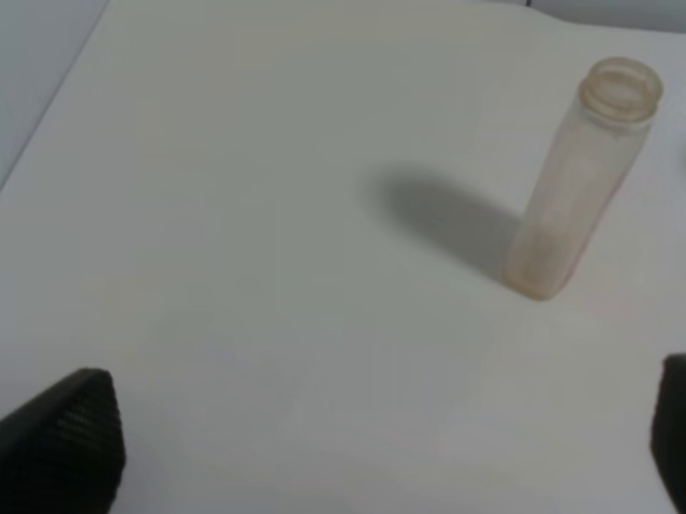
[request] how far away is the spot at (326, 273) from the camera in this shot
No need to be exact.
[reply] The distance between the lens and the spot at (326, 273) is 15 in.
[request] closer to camera: the spot at (213, 406) or the spot at (116, 226)?
[reply] Looking at the spot at (213, 406) and the spot at (116, 226), what sits nearer the lens is the spot at (213, 406).
[request] The spot at (422, 249) is how far from the camera? No need to be exact.
[reply] Seen from the camera, the spot at (422, 249) lies at a depth of 16 in.
[request] I want to know how far the spot at (52, 293) is from the camera. No need to be exact.
[reply] The spot at (52, 293) has a depth from the camera of 14 in.
[request] is the spot at (74, 280) further away than 10 in from cam
Answer yes or no.
[reply] yes
